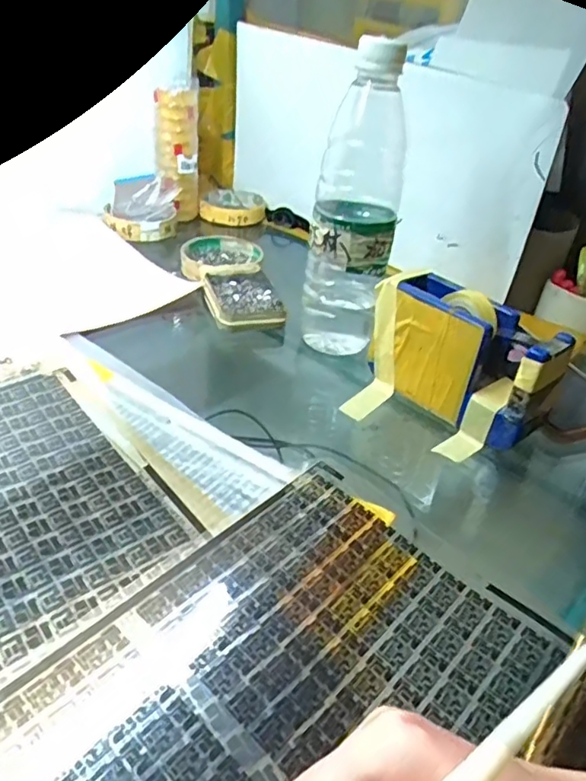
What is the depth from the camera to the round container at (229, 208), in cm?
76.6
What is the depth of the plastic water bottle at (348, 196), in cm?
44.6
